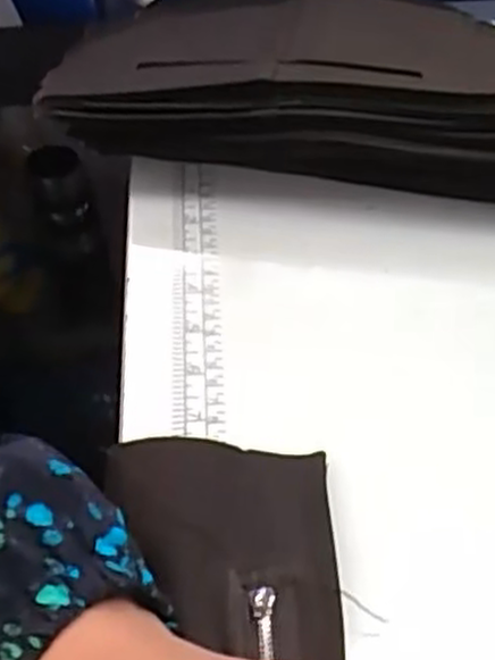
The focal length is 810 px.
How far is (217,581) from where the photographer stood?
31.8cm

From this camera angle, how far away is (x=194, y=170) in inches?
18.45

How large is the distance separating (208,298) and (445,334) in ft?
0.395

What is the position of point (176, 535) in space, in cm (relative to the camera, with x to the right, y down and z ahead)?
(-2.6, 7.9, 32.5)

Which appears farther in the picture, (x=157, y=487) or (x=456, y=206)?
(x=456, y=206)

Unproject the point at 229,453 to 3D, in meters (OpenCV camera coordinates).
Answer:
(-0.006, 0.052, 0.350)

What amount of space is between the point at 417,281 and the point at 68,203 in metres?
0.580

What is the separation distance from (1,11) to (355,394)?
361 mm

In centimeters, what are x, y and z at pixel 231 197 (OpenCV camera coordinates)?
(-0.9, -7.6, 46.1)

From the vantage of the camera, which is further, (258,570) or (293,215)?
(293,215)

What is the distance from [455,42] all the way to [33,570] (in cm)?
39.9

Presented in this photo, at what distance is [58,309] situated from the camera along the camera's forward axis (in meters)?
1.048

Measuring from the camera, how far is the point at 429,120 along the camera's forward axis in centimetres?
41.2

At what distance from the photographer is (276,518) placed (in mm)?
327

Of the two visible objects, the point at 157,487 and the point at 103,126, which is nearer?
the point at 157,487

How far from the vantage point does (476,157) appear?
411 millimetres

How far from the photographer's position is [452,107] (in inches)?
16.06

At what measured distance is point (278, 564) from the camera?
31.5 centimetres

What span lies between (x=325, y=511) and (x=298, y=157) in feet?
0.653

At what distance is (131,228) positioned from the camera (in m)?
0.445

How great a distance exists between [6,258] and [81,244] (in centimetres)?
9.3
